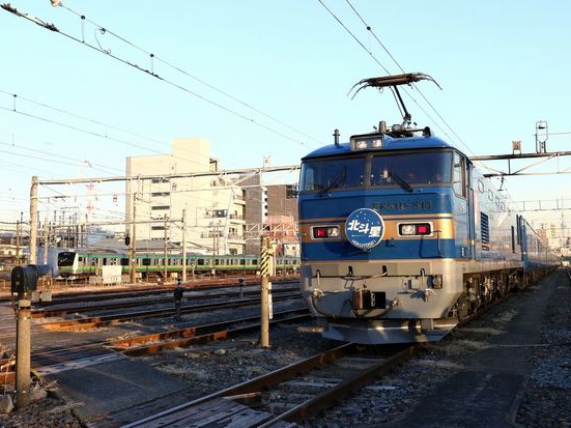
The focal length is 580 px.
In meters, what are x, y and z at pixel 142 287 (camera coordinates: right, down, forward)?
(-10.46, 5.38, 42.58)

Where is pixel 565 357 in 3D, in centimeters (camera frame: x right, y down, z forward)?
(517, 264, 1056)

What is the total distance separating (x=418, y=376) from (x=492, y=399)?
1.69 metres

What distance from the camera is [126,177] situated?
3424 centimetres

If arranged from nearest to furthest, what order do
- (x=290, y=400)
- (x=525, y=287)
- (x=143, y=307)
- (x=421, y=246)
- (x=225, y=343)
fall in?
(x=290, y=400)
(x=421, y=246)
(x=225, y=343)
(x=143, y=307)
(x=525, y=287)

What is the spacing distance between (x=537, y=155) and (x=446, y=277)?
2107 cm

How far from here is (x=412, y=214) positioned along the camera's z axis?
33.9 ft

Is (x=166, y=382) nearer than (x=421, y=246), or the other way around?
(x=166, y=382)

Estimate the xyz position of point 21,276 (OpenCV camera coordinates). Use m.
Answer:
(-3.38, 0.79, 7.48)

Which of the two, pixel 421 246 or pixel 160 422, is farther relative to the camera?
pixel 421 246

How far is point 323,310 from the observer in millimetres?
10744

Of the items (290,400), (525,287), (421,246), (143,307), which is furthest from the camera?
(525,287)

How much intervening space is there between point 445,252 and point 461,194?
1.60m

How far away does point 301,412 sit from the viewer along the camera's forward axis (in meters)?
6.48

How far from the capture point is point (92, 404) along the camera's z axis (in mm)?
7343

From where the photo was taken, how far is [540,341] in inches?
491

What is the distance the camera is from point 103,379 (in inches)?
345

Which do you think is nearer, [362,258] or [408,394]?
[408,394]

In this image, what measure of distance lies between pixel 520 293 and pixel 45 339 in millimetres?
23130

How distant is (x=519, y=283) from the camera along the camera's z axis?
88.8 ft

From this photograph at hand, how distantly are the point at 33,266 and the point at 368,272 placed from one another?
550 cm

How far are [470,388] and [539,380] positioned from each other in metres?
1.24

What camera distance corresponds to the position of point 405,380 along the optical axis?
28.6 ft
